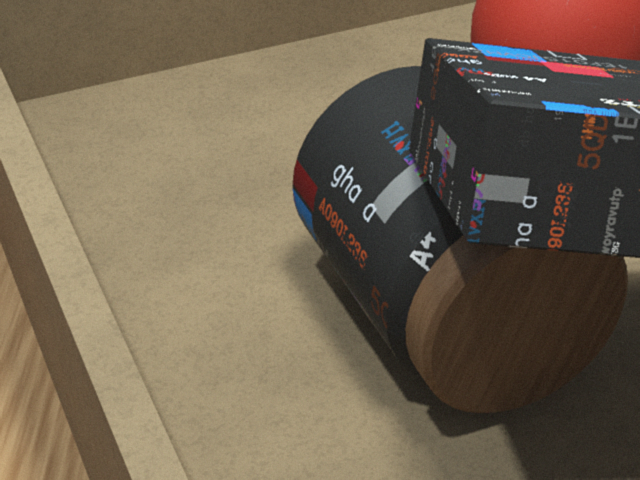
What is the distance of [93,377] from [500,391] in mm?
135

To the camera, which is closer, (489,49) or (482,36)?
(489,49)

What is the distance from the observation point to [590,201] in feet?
1.046

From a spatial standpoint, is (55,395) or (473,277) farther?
(55,395)

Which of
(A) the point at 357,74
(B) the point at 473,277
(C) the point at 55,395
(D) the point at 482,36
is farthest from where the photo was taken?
(A) the point at 357,74

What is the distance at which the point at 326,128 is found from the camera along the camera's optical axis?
0.433 m

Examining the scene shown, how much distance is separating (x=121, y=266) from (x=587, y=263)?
179 millimetres

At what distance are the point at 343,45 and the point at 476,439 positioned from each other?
0.257 meters

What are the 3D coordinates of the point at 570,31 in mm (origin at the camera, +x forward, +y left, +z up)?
(500, -96, 80)

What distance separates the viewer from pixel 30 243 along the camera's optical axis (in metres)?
0.386

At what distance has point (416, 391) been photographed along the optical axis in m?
0.425

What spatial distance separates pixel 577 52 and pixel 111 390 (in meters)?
0.258

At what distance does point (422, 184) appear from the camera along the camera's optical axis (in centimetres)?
39.3

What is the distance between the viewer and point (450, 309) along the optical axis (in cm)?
37.3

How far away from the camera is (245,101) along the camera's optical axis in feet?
1.877

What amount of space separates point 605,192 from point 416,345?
89mm

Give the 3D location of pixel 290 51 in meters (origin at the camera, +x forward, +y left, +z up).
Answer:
(0.607, 0.014, 0.087)

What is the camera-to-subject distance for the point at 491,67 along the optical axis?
0.354 m

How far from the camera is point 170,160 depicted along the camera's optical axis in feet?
1.758

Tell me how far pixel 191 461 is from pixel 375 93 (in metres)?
0.133

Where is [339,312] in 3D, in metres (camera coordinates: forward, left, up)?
(0.457, -0.007, -0.025)

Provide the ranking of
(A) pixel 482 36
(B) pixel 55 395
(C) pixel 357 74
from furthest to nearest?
(C) pixel 357 74, (A) pixel 482 36, (B) pixel 55 395
